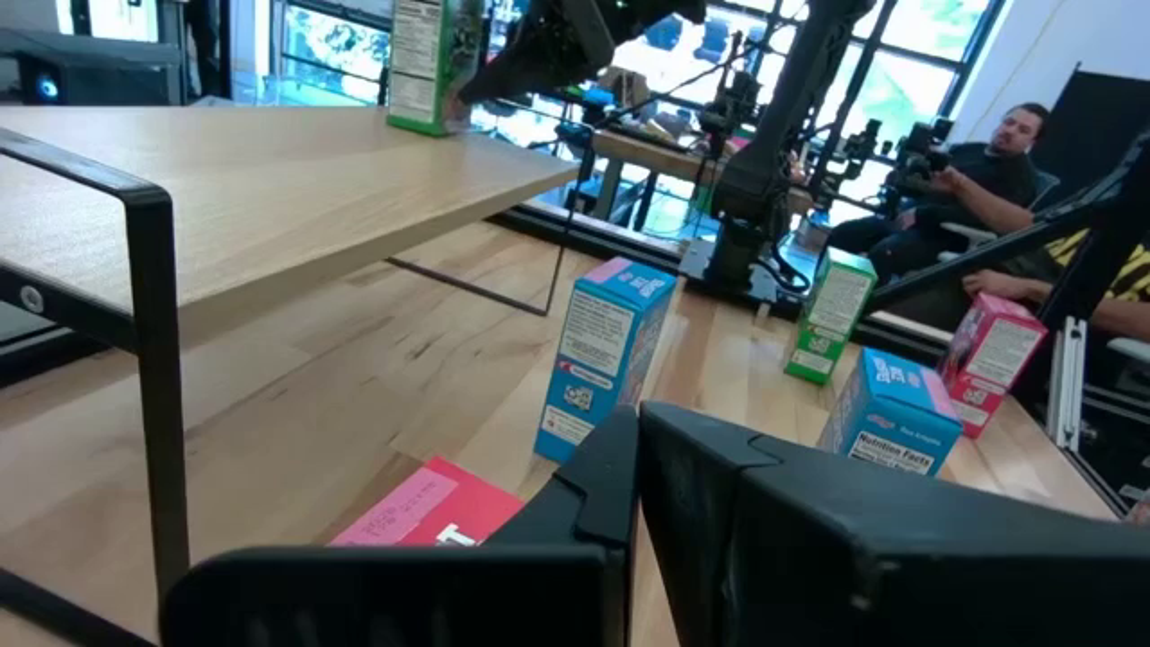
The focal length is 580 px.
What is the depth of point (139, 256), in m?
0.14
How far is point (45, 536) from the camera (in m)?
0.25
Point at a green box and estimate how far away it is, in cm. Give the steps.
Position in the image: (845, 275)
Opposite edges: (804, 305), (851, 327)
Size in the image = sqrt((851 - 804)^2 + (327 - 305)^2) = 52 px
True size: about 4.7 cm
Depth = focal length * true size / size in the image = 580 * 4.7 / 52 = 52.4 cm
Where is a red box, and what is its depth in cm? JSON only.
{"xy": [999, 333], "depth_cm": 51.4}
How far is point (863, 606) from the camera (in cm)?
3.5
